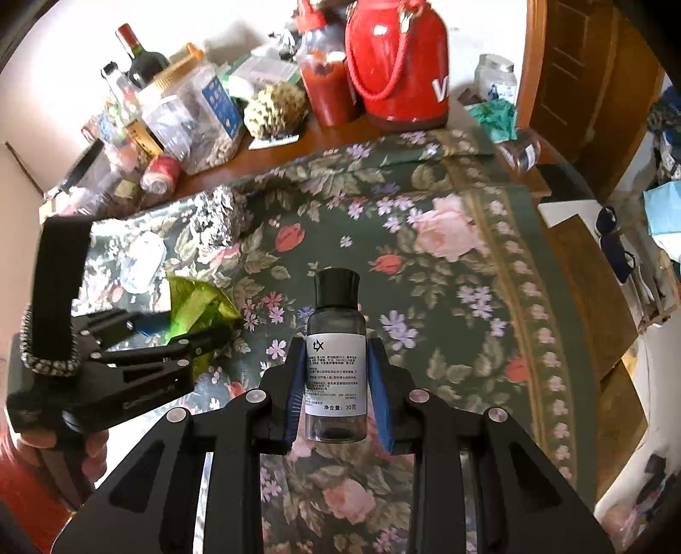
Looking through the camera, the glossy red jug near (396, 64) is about 162 mm away.
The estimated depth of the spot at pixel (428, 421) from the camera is 63 mm.
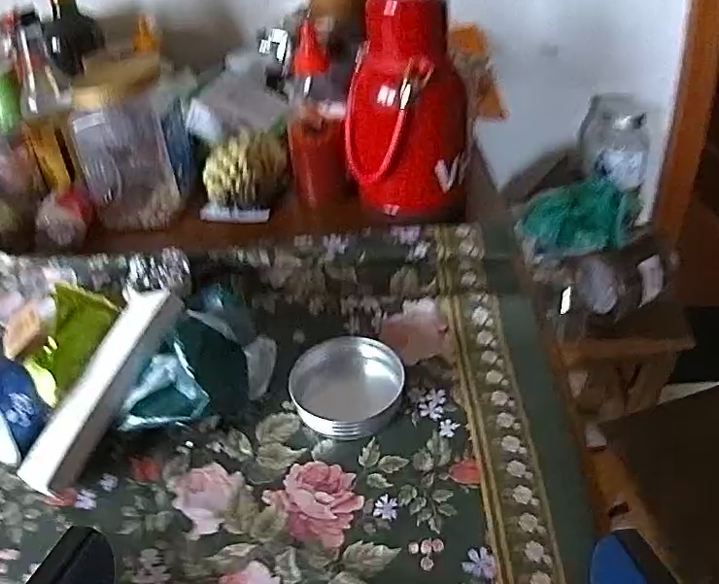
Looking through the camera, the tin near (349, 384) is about 381 mm away.
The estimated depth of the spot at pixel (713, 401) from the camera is 656 mm.
